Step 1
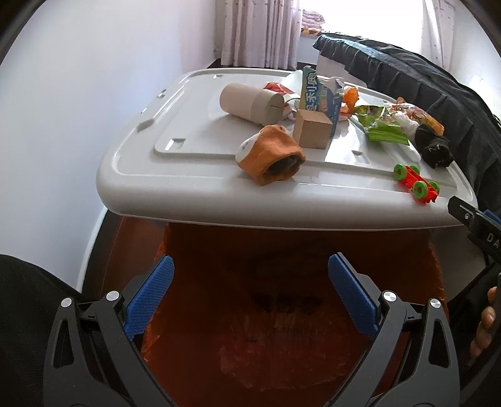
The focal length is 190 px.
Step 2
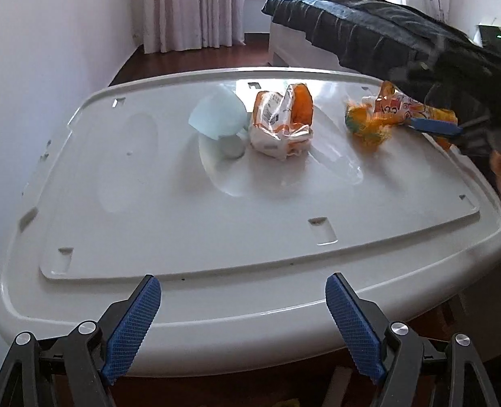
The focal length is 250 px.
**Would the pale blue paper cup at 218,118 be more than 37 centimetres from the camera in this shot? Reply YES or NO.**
NO

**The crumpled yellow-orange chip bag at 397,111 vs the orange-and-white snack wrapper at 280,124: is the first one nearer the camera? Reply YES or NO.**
NO

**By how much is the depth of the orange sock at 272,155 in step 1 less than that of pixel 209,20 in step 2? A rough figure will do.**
138 centimetres

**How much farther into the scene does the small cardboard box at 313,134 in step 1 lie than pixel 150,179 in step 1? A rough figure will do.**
3 centimetres

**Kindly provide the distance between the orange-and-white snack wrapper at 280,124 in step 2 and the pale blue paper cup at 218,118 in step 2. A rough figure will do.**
7 centimetres

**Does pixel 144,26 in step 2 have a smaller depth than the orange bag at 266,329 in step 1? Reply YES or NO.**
NO

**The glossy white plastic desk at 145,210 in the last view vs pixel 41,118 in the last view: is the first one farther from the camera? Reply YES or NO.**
NO

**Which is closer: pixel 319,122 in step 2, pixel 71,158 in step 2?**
pixel 71,158 in step 2

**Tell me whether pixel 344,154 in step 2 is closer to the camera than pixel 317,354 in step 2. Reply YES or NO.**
NO

